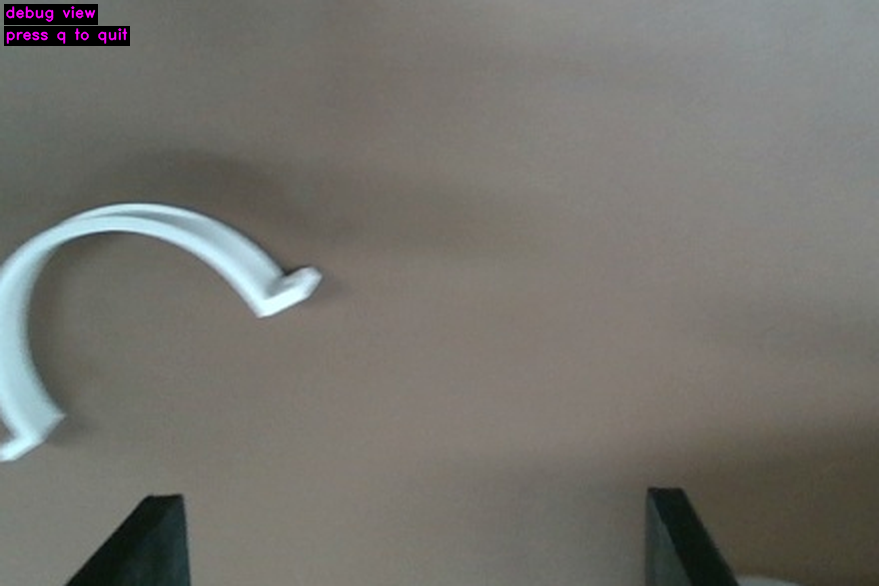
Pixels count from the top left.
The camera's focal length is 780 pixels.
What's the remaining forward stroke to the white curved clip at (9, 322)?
It's 23.6 cm.
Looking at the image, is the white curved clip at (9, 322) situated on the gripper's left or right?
Confirmed: left.
